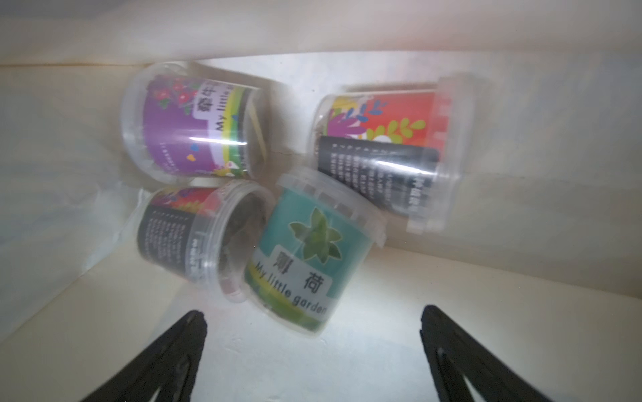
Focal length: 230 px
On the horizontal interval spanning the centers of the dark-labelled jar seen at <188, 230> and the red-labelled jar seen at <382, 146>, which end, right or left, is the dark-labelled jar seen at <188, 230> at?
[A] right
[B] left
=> B
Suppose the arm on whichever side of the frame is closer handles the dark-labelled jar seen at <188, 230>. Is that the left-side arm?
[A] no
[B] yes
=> B
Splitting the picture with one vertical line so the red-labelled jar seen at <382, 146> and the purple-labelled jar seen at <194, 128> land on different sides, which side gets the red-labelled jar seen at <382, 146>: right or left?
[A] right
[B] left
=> A
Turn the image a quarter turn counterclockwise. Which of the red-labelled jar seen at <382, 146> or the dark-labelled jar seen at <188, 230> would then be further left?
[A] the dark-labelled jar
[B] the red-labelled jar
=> B
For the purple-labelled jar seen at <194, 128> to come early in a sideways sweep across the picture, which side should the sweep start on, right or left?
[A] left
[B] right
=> A
